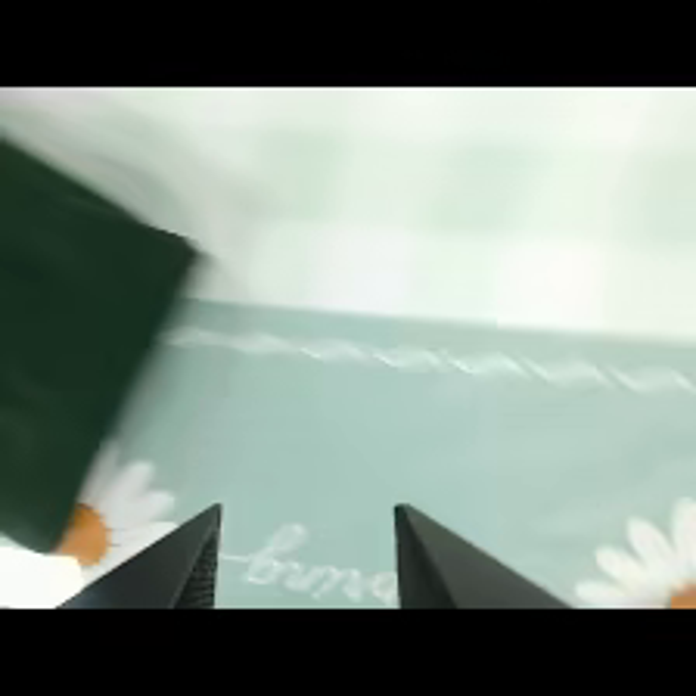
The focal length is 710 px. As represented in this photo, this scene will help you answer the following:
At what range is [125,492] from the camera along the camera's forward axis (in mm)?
393

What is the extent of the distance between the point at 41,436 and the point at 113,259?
105mm

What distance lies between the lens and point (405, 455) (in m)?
0.353

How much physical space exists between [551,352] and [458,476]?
0.075 metres

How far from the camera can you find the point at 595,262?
30.9cm

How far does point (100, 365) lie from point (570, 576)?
25.9cm

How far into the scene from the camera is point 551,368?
0.327 meters

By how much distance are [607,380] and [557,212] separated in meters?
0.079

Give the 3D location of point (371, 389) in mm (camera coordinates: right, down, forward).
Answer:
(34, 2, 348)

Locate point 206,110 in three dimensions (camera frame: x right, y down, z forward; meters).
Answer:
(-0.044, -0.127, 0.326)

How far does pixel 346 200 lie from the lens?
325 mm

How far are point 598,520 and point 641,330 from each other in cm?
9.4

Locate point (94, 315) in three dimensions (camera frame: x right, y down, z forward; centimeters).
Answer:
(-10.5, -3.6, 36.1)

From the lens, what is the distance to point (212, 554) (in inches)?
7.02

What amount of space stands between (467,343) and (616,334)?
64 millimetres

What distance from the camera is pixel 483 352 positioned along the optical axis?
332mm

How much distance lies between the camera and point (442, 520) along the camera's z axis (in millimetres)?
359

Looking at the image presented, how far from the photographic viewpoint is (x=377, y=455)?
0.356 metres
